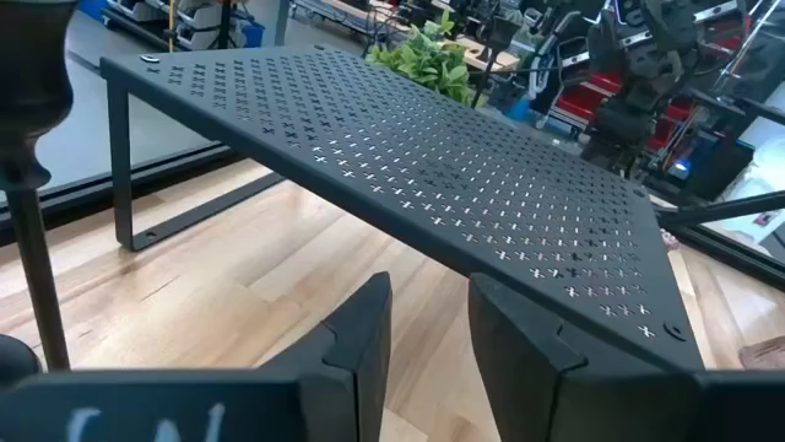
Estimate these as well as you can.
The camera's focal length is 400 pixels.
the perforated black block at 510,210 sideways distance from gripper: Right 2 inches
